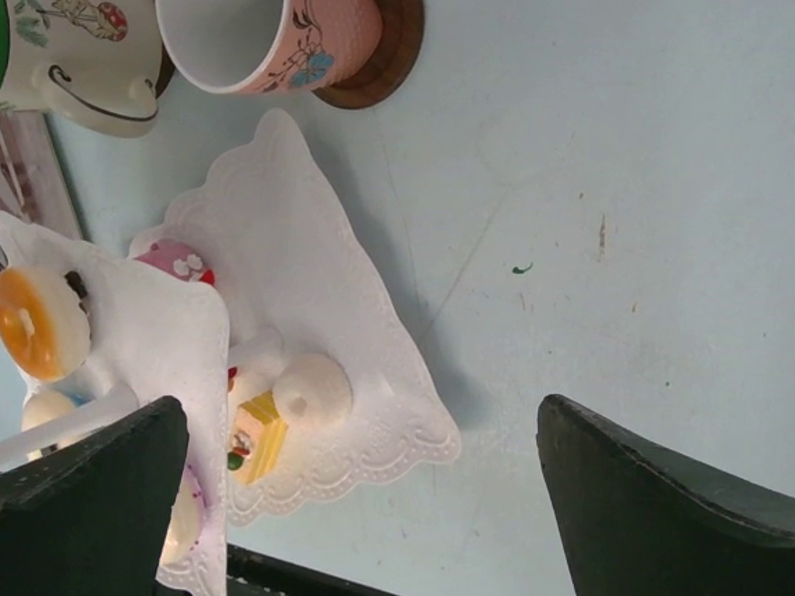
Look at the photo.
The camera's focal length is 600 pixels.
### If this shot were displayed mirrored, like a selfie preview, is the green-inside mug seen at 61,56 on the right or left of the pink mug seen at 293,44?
Right

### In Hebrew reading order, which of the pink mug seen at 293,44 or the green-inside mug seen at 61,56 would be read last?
The green-inside mug

